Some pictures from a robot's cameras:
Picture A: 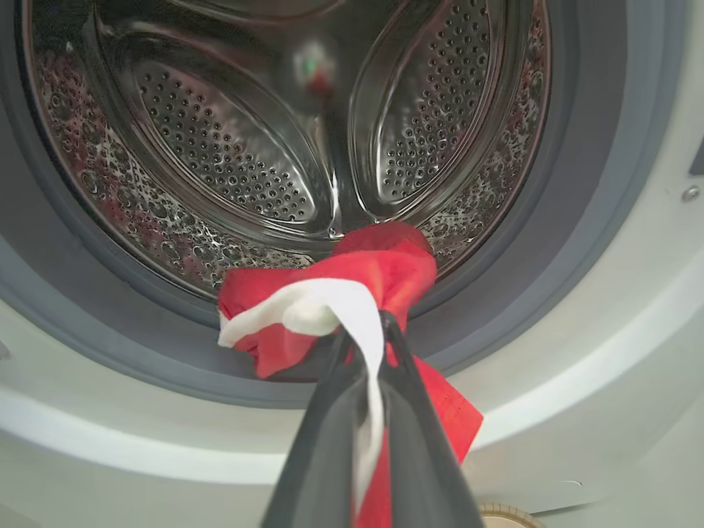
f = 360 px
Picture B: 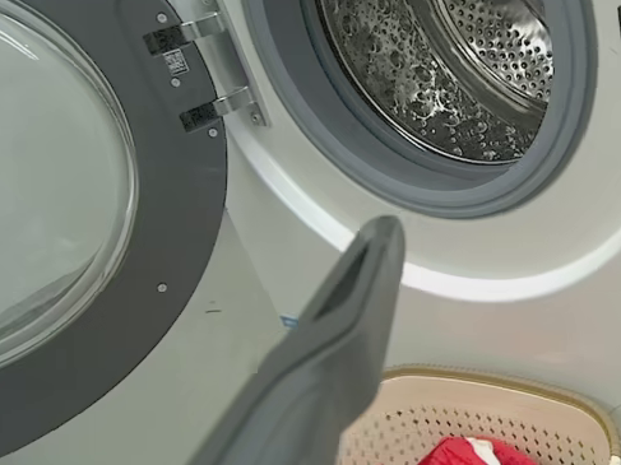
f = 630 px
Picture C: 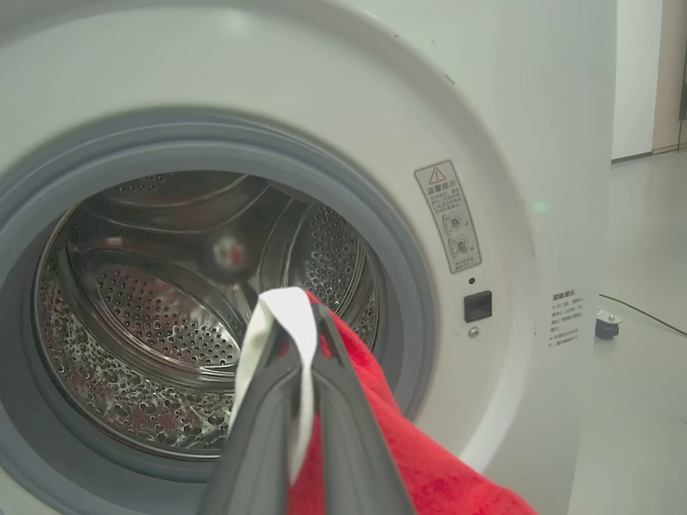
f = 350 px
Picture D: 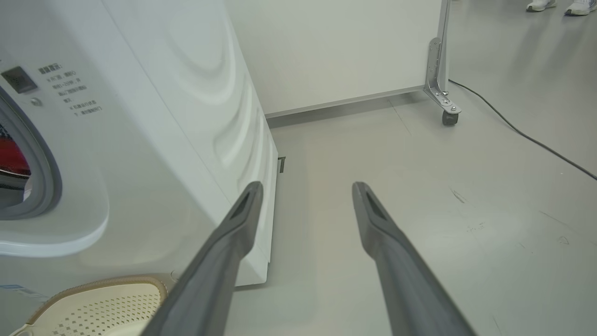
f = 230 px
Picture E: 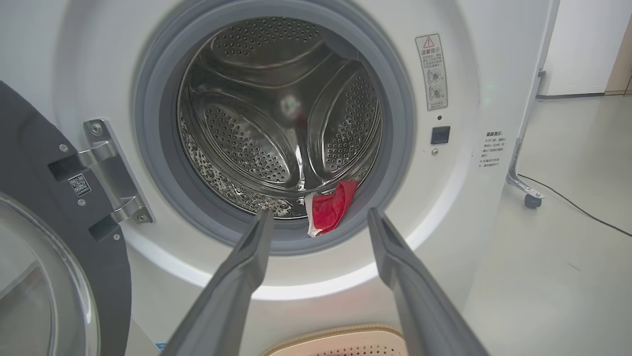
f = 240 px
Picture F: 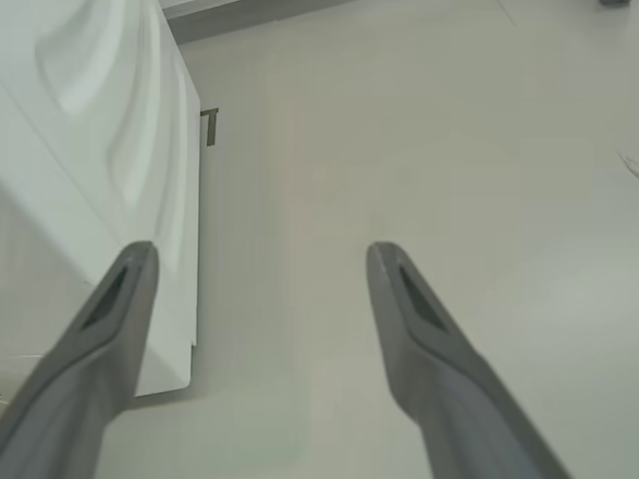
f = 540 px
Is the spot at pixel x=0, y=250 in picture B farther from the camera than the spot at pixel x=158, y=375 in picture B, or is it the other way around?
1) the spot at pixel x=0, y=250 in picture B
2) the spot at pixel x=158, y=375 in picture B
2) the spot at pixel x=158, y=375 in picture B
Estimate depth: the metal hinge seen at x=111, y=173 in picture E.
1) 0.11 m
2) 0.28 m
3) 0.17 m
2) 0.28 m
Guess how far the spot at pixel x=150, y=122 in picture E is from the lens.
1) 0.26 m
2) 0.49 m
1) 0.26 m
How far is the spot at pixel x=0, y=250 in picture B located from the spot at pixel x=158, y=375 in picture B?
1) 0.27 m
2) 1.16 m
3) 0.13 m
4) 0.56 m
4) 0.56 m
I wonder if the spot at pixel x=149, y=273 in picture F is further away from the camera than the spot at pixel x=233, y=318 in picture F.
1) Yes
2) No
2) No
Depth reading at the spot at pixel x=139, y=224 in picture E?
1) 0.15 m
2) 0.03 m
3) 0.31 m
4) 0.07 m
3) 0.31 m
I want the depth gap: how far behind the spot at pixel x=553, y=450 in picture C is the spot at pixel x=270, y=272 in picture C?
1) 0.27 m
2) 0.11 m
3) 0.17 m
1) 0.27 m
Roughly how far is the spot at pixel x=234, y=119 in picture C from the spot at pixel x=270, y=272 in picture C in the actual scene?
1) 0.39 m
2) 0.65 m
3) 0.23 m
1) 0.39 m
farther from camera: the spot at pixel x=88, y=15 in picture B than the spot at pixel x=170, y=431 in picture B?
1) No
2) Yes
1) No
